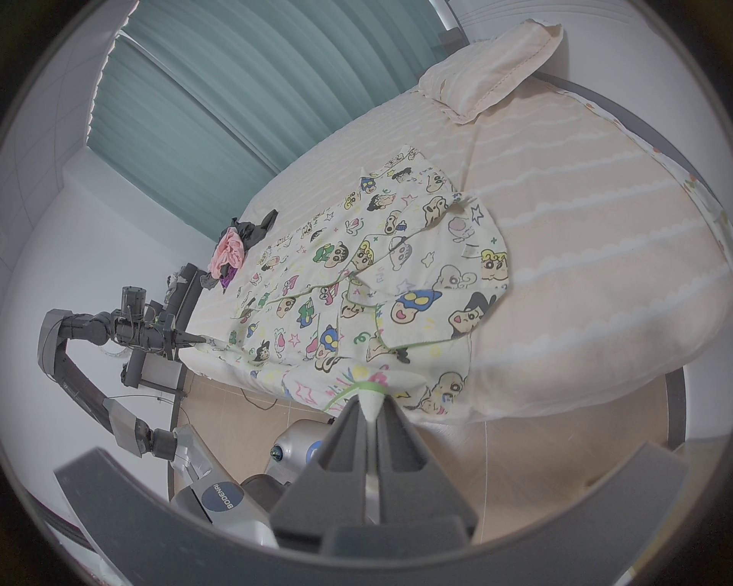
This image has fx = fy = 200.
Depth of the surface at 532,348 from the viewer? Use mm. 147
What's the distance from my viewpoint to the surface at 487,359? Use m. 0.168
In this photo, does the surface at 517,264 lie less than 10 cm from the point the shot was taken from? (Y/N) N
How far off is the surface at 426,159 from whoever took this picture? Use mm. 330
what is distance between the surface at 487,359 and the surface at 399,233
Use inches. 8.2
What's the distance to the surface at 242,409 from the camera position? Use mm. 984
